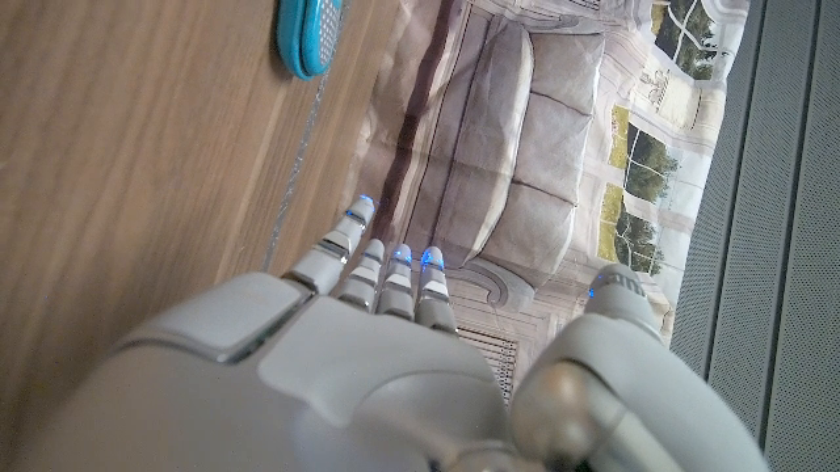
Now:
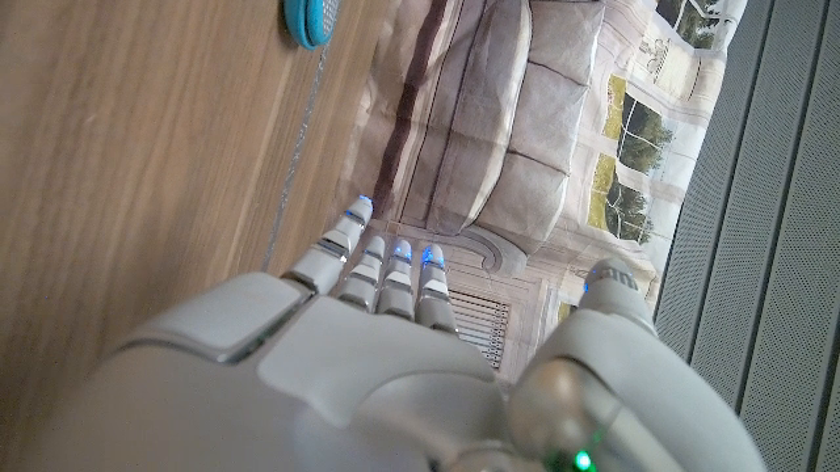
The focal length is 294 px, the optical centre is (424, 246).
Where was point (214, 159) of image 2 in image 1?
[187, 203]
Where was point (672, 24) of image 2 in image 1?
[671, 56]
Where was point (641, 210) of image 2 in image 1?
[650, 240]
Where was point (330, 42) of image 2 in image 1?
[328, 73]
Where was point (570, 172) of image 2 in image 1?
[577, 202]
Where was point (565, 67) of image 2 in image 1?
[567, 97]
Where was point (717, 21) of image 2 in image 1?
[714, 54]
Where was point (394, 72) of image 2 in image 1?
[395, 103]
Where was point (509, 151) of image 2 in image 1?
[514, 181]
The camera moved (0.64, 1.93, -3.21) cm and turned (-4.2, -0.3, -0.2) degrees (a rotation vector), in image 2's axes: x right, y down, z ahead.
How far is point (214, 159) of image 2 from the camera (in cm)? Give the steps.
Same point in image 1: (187, 203)
Lens distortion: small
Corrected for the turn = (187, 203) rotated by (4.2, 0.3, 0.2) degrees = (187, 180)
Disparity in x = 187 - 214 = -27 px
Pixels from centre = 187 - 424 = -237 px
Depth = (focal length * move right - pixels from centre * move ahead) / disparity = (294 * 0.64 - (-237) * (-3.21)) / (-27) = (188.16 - 760.77) / (-27) = -572.61 / (-27) = 21.2 cm
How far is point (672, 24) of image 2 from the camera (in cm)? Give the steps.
Same point in image 1: (671, 56)
Lens distortion: small, but non-square pixels can throw off triangulation
Depth by eye ~ 71.5 cm
